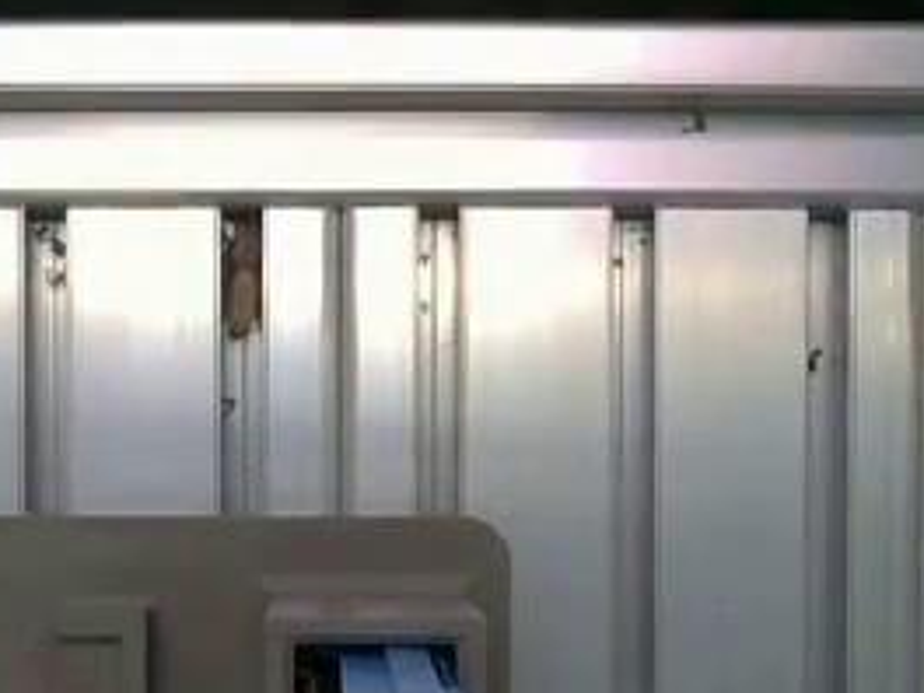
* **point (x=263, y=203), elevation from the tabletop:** 0.0 centimeters
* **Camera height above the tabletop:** 28.2 centimeters
